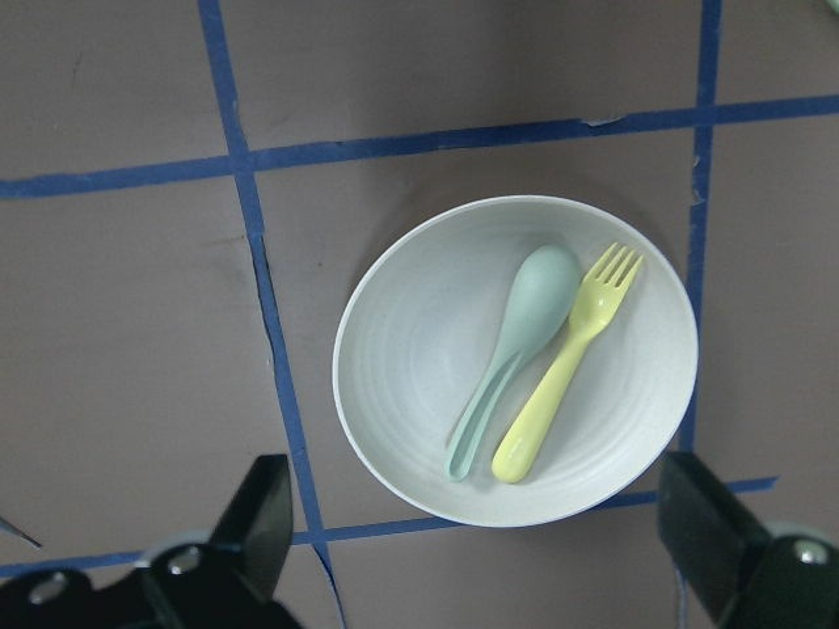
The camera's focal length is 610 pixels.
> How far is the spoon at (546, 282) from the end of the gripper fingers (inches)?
7.1in
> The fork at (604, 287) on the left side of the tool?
Nope
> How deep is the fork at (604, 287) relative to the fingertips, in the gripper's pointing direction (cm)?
18.2cm
